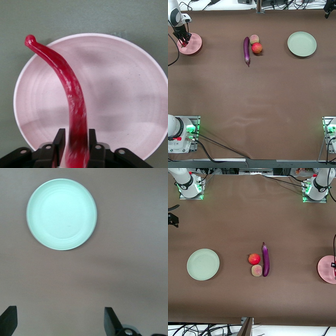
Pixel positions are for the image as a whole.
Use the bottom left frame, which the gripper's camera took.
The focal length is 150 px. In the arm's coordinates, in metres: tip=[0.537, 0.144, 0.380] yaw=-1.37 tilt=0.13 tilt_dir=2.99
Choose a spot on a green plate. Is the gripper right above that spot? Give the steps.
Green plate: pixel (62, 214)
Spot straight below the gripper: (72, 248)
Gap right in the image ≈ -0.034 m
Gap up in the image ≈ 0.116 m
Image right, in the arm's axes = (cos(yaw), sin(yaw)) = (cos(-1.37), sin(-1.37)) = (0.199, -0.980)
Image up, in the arm's axes = (-sin(yaw), cos(yaw)) = (0.980, 0.199)
Move = gap right × image right + gap up × image up = -0.034 × (0.199, -0.980) + 0.116 × (0.980, 0.199) = (0.107, 0.056) m
Goal = tip + move = (0.537, 0.144) + (0.107, 0.056) = (0.644, 0.200) m
Distance to move = √(0.107² + 0.056²) = 0.121 m
Lined up (within 0.02 m)? 0.121 ≥ 0.02, so no
